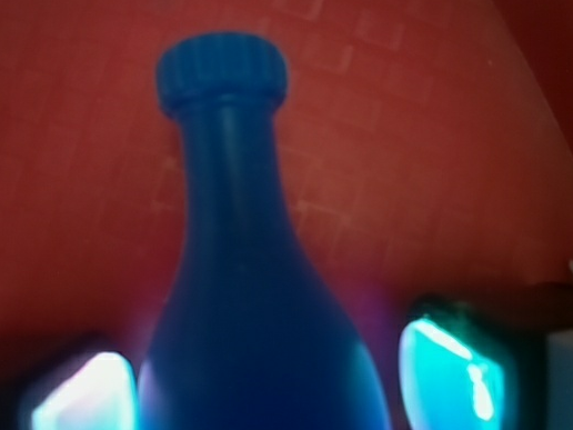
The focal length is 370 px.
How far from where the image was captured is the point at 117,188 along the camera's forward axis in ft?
0.244

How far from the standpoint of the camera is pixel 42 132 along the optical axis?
7.3 cm

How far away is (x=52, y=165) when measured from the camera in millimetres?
73

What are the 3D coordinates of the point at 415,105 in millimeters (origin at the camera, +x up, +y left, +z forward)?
(24, -28, 82)

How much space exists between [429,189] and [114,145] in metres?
0.068

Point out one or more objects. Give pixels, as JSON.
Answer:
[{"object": "bottle", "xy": [237, 285]}]

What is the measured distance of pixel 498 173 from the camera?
83 millimetres

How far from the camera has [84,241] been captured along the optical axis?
0.073m

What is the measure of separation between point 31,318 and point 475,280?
96 mm

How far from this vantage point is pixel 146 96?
0.076 m

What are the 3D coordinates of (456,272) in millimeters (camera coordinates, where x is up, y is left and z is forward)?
(-13, -37, 81)

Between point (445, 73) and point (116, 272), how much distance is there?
3.29 inches

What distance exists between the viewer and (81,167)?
0.074 metres

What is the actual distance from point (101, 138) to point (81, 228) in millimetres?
19

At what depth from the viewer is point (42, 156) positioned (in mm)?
73
